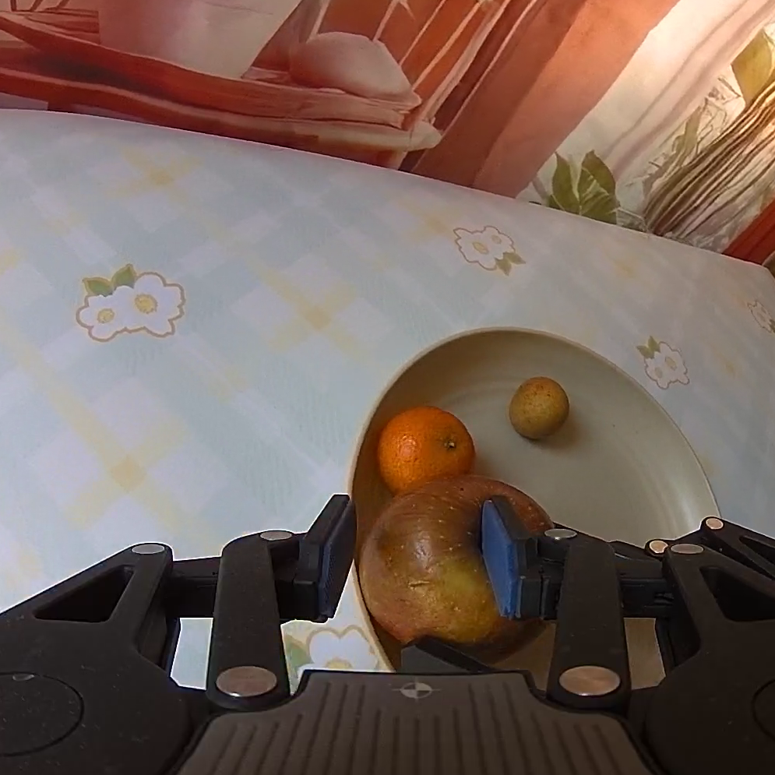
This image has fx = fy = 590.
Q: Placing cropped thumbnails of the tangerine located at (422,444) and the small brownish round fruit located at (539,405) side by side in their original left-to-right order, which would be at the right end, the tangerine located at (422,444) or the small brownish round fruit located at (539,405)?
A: The small brownish round fruit
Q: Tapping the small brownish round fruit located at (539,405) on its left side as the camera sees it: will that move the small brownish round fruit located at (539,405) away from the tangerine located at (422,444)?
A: Yes
